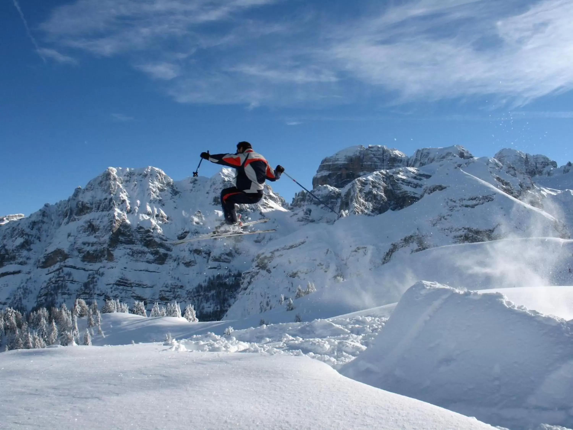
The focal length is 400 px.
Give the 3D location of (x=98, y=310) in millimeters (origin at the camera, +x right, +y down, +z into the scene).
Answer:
(-34824, 17668, 73625)

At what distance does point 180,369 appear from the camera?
7.73m

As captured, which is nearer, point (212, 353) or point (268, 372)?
point (268, 372)

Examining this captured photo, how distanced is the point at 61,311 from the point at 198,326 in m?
35.3

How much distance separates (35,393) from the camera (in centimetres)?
607

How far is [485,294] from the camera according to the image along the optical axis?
9406mm

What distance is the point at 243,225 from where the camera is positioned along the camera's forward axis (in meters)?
16.0

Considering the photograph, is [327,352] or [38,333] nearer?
[327,352]

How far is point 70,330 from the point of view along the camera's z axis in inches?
2522

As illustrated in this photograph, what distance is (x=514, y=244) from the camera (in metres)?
55.1

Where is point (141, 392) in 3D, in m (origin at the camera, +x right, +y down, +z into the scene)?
(-2.22, 2.72, 6.11)

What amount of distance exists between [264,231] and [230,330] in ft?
21.4

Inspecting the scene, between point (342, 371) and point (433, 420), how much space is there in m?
4.85

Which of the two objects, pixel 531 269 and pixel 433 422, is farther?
pixel 531 269

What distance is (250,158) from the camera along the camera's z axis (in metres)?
11.3

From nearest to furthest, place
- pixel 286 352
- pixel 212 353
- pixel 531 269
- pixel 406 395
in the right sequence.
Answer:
pixel 406 395
pixel 212 353
pixel 286 352
pixel 531 269

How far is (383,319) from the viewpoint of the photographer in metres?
18.2

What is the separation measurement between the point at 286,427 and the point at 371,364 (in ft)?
17.9

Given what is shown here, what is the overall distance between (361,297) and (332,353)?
37.7m

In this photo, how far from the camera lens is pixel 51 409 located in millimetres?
5215

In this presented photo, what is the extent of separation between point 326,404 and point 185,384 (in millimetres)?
2395

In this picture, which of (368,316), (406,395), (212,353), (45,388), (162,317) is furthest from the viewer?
(162,317)

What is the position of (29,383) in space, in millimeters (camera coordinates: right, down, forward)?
(-4333, 2841, 6707)
